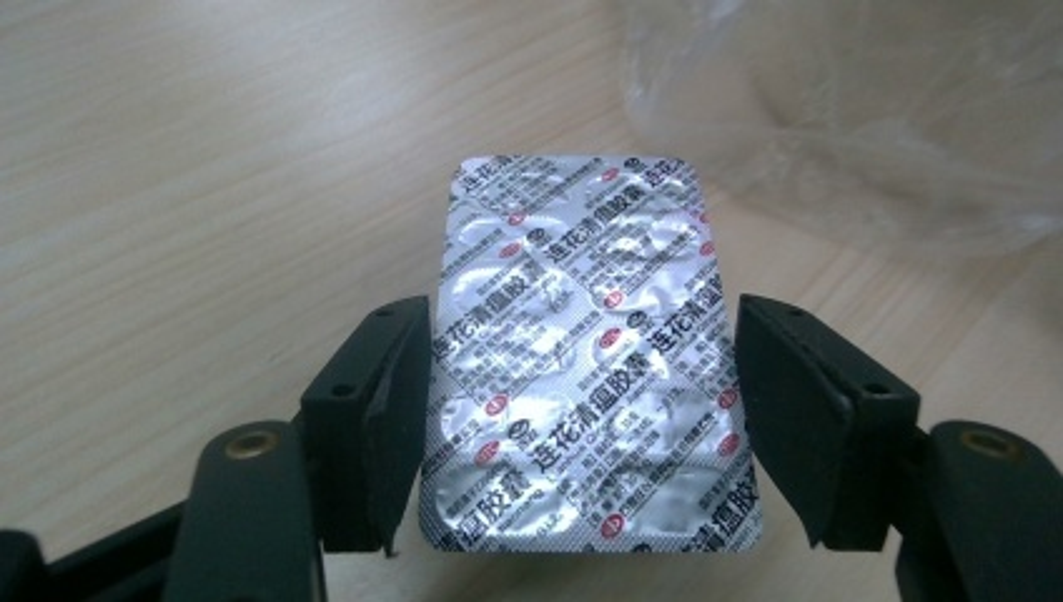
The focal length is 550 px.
Any idea how wide the silver foil blister pack at pixel (587, 457) is? No need to be exact. Reply in plain English.
Answer:
A grasp on the silver foil blister pack at pixel (587, 457) requires a jaw opening of about 5 cm.
